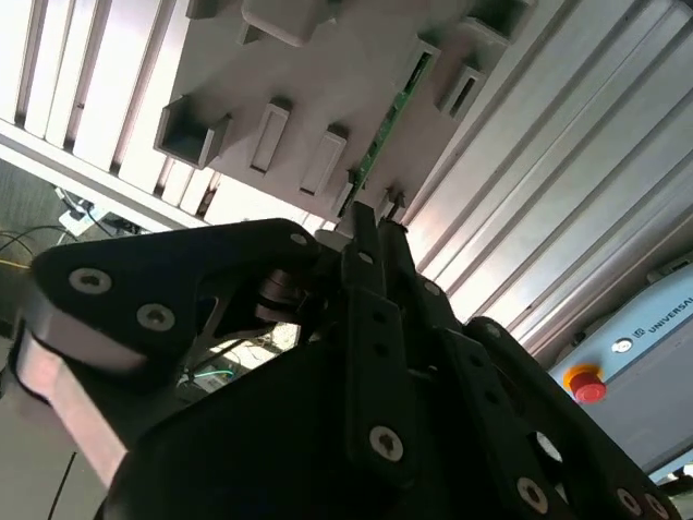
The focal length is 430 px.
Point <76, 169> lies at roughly 36.6 cm from the camera.
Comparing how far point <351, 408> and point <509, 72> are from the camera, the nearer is point <351, 408>.
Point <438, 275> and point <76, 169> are 33.5 cm apart.
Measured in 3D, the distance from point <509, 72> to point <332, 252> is 26.2 cm.
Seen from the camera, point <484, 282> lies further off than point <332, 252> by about 28.7 cm.
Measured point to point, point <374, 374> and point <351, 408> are 1.0 cm apart.
